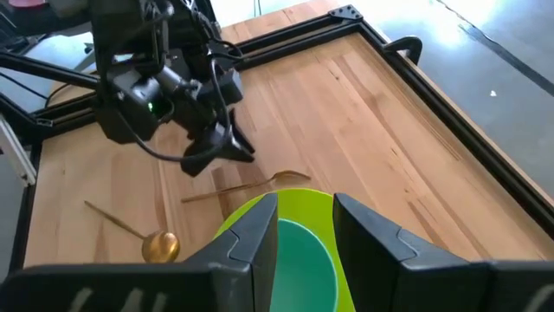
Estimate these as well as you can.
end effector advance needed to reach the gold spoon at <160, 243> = 25.3cm.
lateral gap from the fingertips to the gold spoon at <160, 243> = 19.4cm left.
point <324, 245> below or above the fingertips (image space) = Below.
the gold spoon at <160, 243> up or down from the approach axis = Down.
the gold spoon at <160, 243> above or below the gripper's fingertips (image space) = Below.
